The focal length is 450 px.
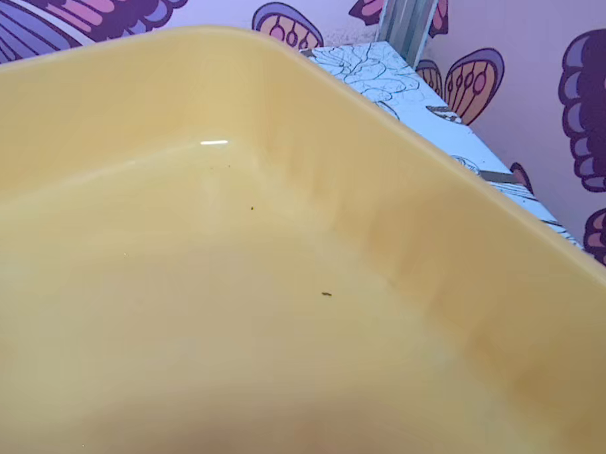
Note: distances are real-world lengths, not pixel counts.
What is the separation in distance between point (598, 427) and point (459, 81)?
32.2 centimetres

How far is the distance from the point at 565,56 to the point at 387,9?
18.5cm

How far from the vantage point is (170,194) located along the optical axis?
25.4 cm

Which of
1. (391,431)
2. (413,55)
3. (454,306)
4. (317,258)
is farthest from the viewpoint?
(413,55)

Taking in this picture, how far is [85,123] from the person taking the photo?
0.779ft

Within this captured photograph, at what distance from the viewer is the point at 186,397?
176 mm

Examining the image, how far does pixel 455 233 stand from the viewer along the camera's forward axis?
196 millimetres

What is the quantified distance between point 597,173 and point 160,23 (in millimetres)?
348

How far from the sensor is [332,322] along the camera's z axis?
8.28 inches

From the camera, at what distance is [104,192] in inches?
9.74

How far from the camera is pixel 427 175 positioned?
20.1 centimetres

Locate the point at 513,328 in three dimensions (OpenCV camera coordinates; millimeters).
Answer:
(80, 38, 185)

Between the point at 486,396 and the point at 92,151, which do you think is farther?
the point at 92,151

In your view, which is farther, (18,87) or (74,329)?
(18,87)

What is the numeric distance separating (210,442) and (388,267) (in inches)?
4.48

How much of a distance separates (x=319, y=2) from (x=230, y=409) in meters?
0.377

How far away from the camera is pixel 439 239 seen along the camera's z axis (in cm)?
20.3

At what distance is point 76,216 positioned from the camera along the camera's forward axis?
23.2cm

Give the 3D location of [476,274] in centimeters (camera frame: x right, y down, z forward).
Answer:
(6.9, 1.9, 19.3)

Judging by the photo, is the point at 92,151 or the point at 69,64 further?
the point at 92,151

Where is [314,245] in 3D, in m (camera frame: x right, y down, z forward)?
(0.005, 0.010, 0.240)

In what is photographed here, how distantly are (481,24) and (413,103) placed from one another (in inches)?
3.44

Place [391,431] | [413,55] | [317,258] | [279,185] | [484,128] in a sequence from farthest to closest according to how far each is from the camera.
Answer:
1. [413,55]
2. [484,128]
3. [279,185]
4. [317,258]
5. [391,431]
